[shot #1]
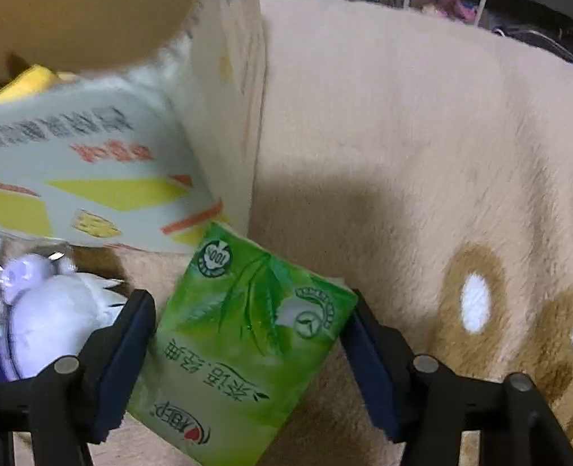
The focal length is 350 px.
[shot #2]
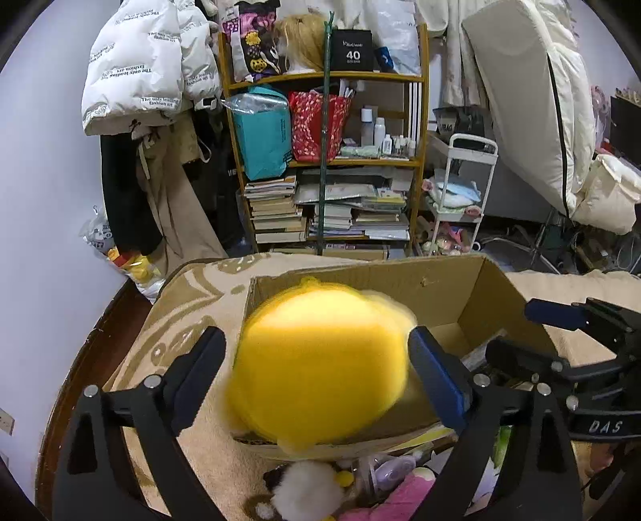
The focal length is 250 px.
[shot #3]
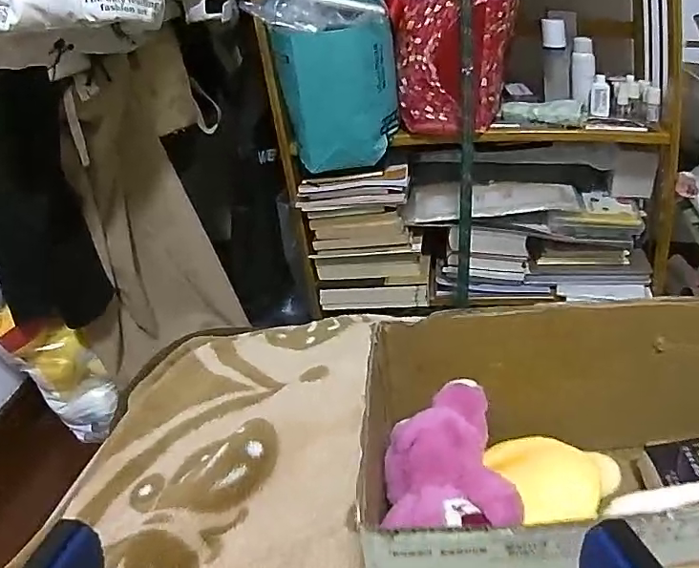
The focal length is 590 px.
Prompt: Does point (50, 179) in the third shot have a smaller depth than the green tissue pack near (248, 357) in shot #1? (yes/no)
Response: No.

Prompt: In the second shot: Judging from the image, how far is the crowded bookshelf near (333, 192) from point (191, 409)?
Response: 92.1 cm.

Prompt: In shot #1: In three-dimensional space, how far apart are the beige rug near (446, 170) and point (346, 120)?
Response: 6.5 cm.

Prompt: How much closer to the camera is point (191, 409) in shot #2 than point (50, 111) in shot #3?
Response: 74.3 cm.

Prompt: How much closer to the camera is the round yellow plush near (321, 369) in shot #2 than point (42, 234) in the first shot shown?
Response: 4.5 cm.

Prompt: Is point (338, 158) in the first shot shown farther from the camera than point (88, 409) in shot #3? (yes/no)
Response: No.

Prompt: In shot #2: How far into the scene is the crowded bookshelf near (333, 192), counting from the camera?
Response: 92.6 cm.

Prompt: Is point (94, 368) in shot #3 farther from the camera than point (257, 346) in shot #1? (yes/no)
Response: Yes.

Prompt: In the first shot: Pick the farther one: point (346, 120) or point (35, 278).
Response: Point (346, 120).

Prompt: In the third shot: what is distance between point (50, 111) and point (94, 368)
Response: 47.9 cm.

